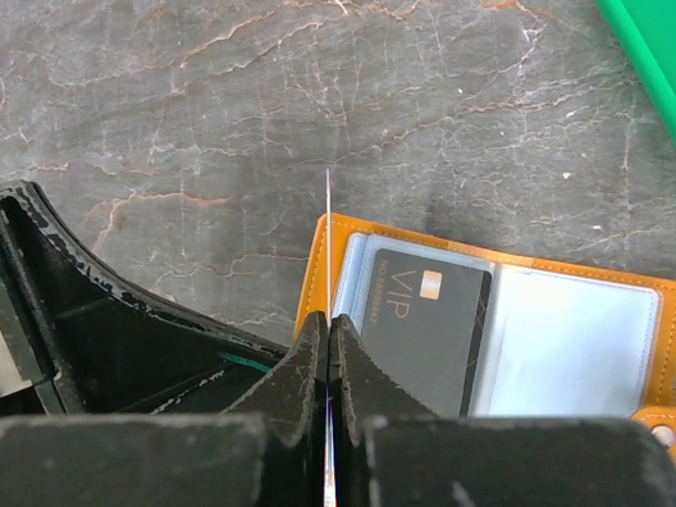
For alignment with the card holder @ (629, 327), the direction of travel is right.
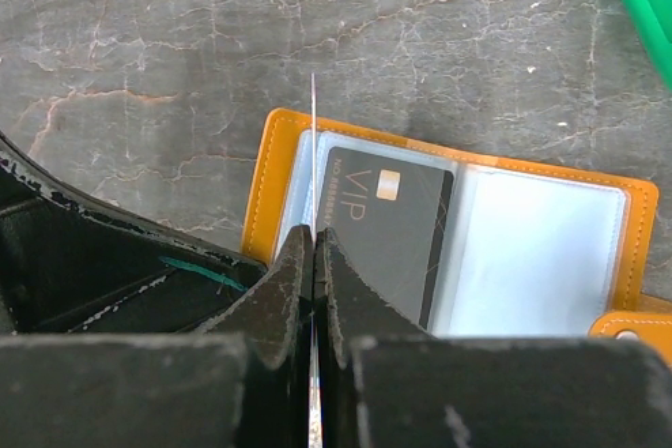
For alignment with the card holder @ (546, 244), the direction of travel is right.
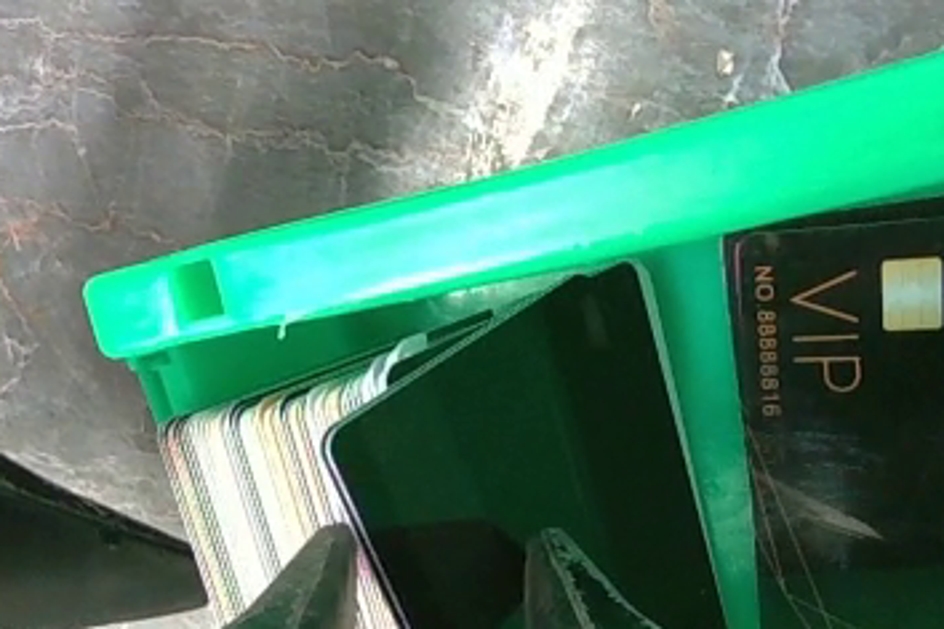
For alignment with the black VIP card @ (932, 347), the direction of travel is right.
